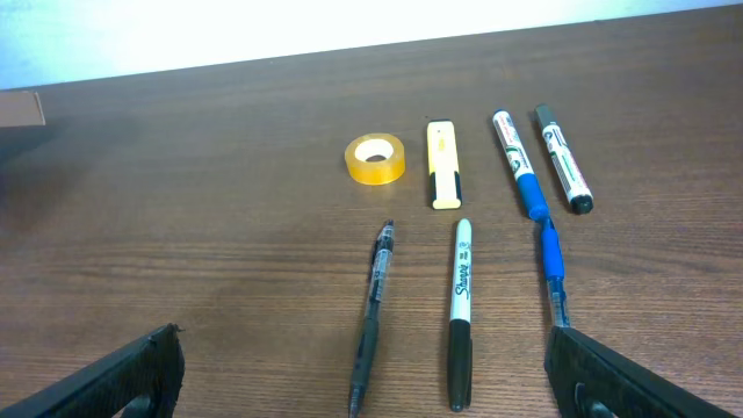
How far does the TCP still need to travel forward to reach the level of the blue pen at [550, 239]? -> about 15.5 cm
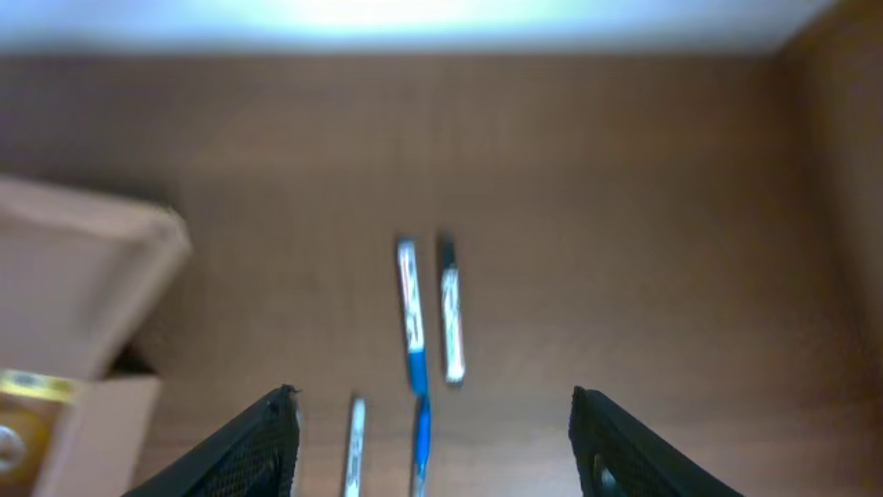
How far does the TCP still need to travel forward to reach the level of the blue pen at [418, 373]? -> about 24.6 cm
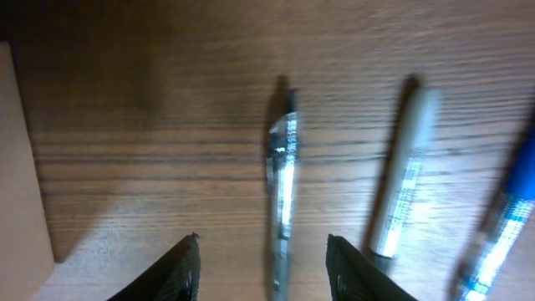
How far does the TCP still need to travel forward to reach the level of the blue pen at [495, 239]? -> about 3.9 cm
